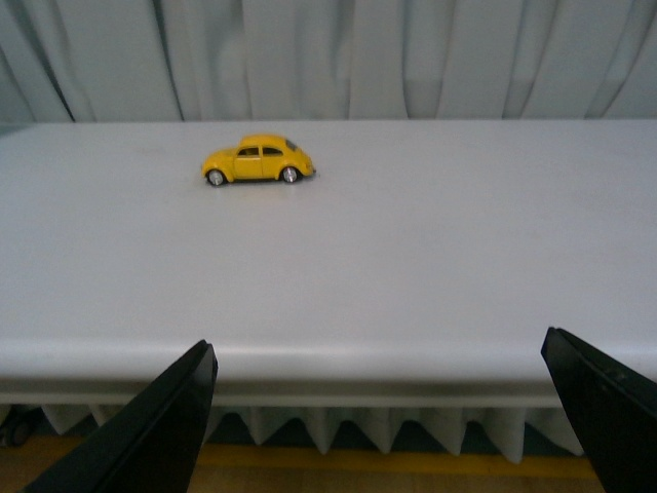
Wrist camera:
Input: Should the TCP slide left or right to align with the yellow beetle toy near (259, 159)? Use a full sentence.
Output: The yellow beetle toy near (259, 159) lies to the gripper's left.
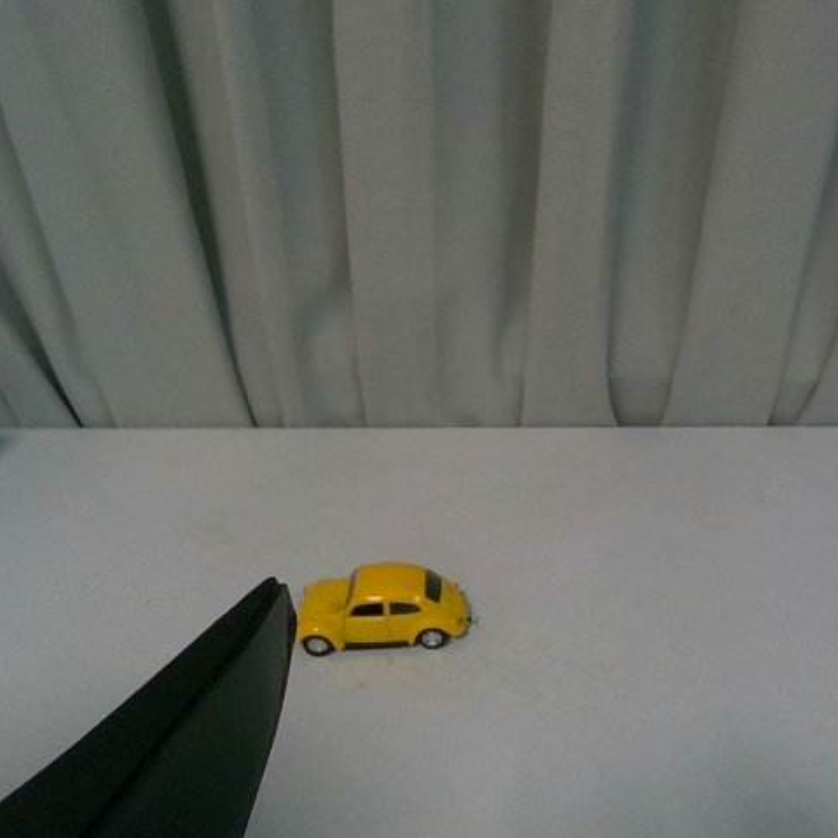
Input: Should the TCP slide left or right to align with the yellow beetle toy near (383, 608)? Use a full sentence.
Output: The yellow beetle toy near (383, 608) lies to the gripper's left.
